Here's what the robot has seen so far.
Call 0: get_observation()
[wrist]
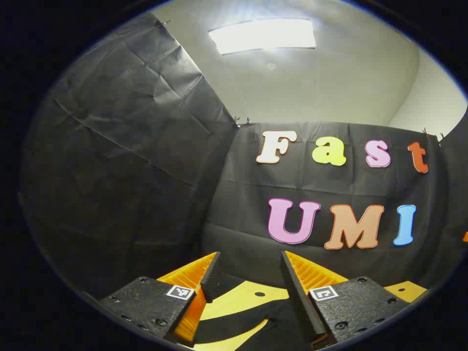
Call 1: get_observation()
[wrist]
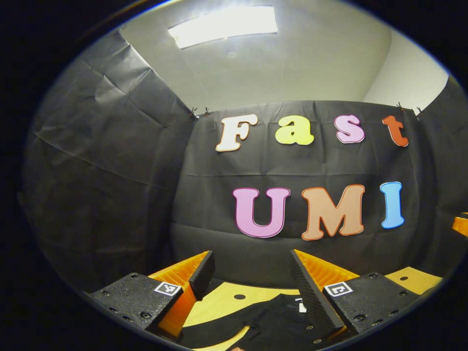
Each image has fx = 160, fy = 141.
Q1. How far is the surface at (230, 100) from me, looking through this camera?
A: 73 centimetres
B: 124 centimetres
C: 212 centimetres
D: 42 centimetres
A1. C

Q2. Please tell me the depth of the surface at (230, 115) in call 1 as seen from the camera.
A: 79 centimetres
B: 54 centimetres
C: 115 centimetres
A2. C

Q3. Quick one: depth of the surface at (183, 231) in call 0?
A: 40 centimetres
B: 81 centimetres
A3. B

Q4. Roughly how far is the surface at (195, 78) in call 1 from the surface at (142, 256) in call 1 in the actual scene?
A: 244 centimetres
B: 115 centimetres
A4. A

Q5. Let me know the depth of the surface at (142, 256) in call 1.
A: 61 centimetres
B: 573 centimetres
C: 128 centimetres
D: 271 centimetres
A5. A

